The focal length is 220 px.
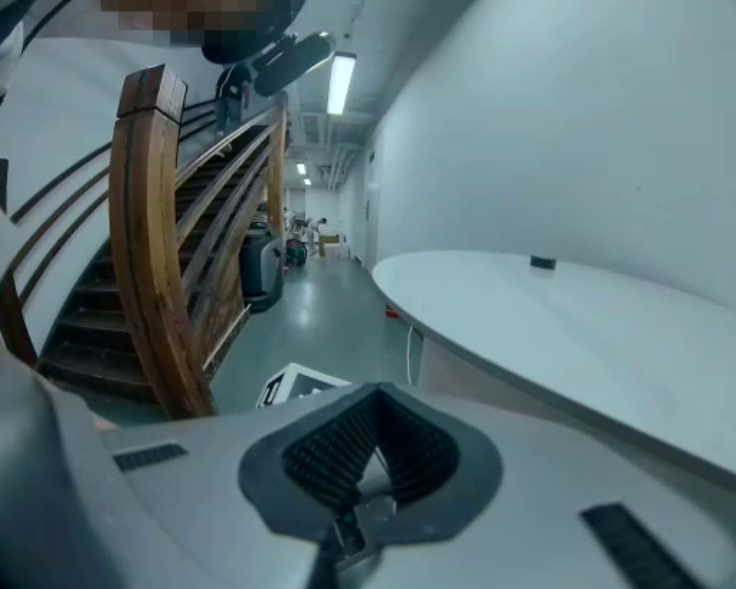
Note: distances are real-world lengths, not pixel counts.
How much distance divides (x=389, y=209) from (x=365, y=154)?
1.750m

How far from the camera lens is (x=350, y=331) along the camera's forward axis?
1.625m

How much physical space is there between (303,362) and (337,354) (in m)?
0.217

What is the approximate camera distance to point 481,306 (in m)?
0.168

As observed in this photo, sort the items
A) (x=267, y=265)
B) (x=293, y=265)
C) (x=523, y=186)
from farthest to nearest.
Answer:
1. (x=293, y=265)
2. (x=267, y=265)
3. (x=523, y=186)

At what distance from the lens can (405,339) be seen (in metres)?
1.536

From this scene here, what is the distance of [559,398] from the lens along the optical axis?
0.071 m

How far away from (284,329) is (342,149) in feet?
11.131

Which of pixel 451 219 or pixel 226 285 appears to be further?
pixel 226 285

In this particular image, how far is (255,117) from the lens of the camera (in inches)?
47.59

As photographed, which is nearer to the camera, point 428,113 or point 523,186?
point 523,186

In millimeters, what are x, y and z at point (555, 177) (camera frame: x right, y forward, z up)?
(580, 485, 356)

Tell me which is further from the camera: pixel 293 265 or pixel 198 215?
pixel 293 265

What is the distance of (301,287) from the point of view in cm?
251.6

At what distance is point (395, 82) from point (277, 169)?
5.187ft

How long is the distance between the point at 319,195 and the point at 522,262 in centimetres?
469.3

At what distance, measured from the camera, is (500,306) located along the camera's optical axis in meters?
0.168

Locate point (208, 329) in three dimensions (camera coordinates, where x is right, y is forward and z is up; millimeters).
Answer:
(-863, 1041, -197)

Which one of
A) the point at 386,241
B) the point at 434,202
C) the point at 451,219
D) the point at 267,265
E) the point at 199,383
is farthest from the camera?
the point at 386,241

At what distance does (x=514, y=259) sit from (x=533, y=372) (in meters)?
0.407

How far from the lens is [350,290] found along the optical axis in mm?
2498

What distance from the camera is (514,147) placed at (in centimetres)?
60.9

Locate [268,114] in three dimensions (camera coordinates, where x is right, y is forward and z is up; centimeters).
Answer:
(-91.5, 149.6, 158.0)
